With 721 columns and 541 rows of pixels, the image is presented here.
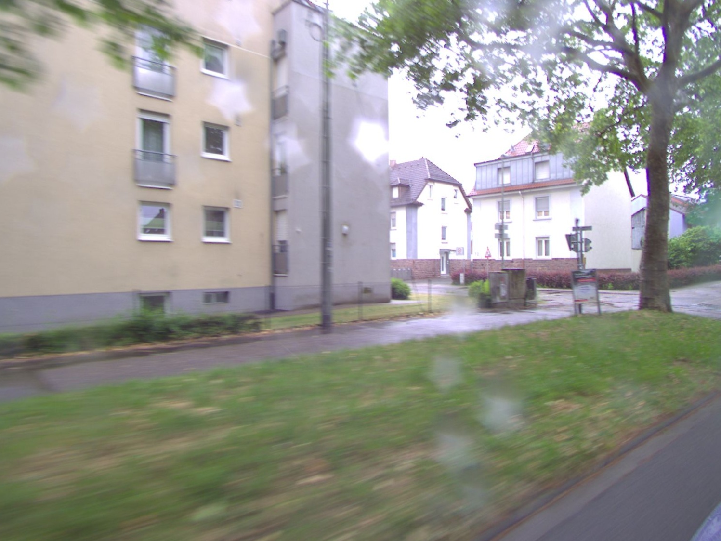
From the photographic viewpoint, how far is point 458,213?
5170 cm

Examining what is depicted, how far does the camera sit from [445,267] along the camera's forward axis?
165 ft

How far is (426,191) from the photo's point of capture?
4795 centimetres

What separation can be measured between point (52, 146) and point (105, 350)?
7.13m

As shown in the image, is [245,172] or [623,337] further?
[245,172]

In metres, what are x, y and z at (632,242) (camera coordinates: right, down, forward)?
(23.25, -2.31, 40.93)

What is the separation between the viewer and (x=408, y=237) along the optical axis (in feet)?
154

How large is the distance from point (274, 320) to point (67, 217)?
6.37 meters

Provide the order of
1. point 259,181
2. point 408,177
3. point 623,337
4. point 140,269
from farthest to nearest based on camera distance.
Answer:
point 408,177 > point 259,181 > point 140,269 > point 623,337

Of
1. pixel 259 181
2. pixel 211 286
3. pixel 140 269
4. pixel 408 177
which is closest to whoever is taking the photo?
pixel 140 269

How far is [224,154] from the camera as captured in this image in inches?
646

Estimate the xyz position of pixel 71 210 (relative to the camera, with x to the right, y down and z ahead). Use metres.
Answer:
(-8.09, -1.62, 13.32)

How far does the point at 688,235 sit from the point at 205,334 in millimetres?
47496

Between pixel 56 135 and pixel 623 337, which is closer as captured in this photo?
pixel 623 337

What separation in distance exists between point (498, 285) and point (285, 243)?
778cm

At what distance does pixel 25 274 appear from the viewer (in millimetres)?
12663

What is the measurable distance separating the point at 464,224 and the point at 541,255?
15857mm

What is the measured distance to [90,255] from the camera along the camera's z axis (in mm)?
13634

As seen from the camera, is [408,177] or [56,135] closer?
[56,135]

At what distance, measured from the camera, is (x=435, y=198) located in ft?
160

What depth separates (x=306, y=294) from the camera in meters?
17.0

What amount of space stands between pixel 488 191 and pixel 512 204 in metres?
2.30

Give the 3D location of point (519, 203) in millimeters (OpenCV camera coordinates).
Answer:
(12761, -5201, 38266)
